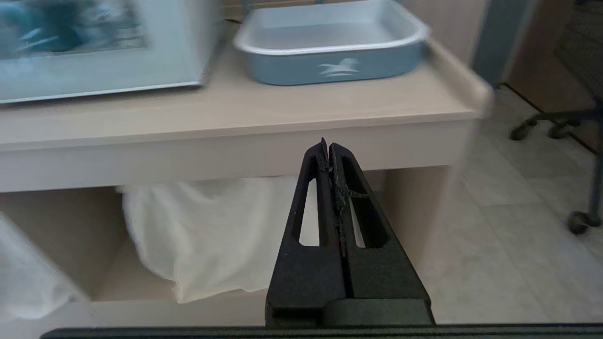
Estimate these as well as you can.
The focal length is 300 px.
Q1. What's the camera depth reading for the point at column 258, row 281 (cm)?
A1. 75.1 cm

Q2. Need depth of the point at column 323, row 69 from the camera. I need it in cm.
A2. 49.6 cm

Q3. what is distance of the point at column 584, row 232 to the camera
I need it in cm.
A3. 122.1 cm

